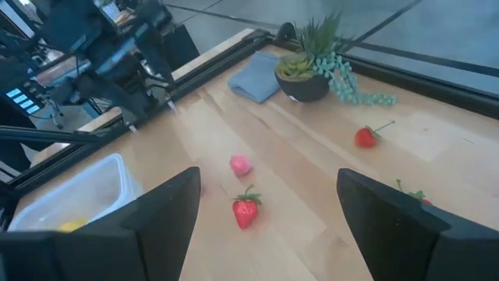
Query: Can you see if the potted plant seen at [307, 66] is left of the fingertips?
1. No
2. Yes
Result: 1
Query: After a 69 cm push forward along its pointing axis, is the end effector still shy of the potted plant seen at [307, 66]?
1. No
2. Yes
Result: 1
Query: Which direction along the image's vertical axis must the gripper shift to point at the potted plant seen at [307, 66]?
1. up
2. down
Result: 1
